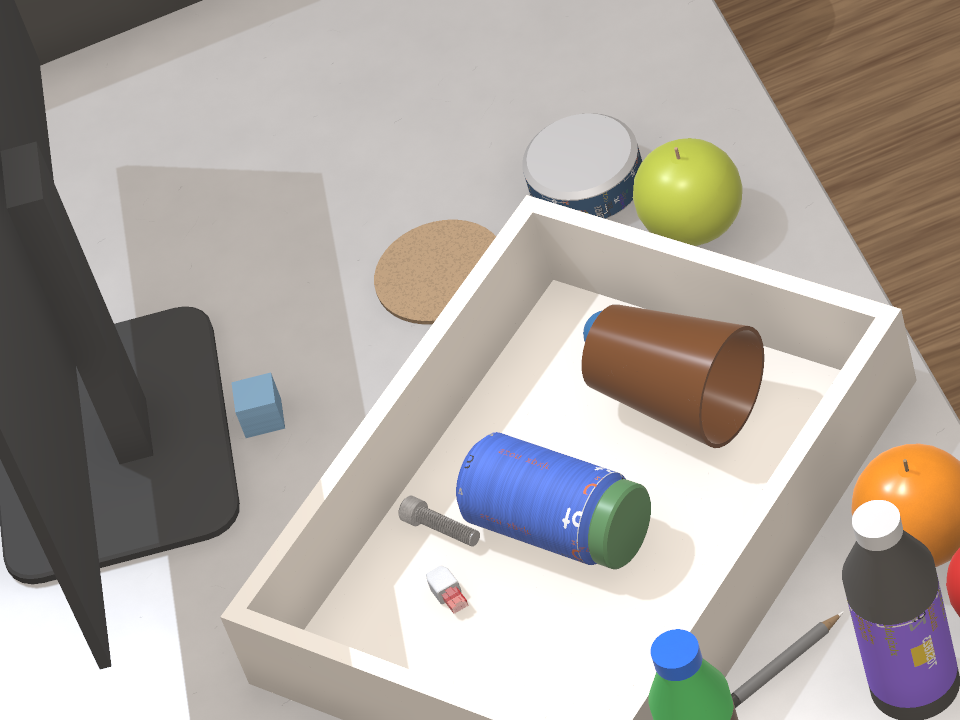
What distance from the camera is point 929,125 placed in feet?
13.372

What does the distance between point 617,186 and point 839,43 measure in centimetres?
114.5

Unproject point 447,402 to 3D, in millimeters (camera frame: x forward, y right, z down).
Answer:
(2980, -23, 30)

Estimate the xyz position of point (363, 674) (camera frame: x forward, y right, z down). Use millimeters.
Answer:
(2778, -76, 204)

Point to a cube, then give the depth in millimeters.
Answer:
(258, 405), 3008 millimeters

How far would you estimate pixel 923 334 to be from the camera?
153.85 inches

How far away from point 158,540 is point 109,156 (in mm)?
396

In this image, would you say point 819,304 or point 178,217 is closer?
point 819,304

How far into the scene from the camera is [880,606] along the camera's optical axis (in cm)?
265.8

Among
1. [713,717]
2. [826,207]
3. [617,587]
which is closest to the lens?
[713,717]

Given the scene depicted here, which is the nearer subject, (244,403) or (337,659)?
(337,659)

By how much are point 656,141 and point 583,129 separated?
0.060m

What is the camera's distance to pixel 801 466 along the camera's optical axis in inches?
110.65

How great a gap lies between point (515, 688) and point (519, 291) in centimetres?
32.9

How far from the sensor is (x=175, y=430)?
303.5 cm

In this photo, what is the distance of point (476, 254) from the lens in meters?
3.092

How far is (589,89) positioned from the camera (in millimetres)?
3182

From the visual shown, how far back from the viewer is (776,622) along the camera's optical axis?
2.822 metres

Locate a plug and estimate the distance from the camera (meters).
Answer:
(446, 588), 2.880 meters
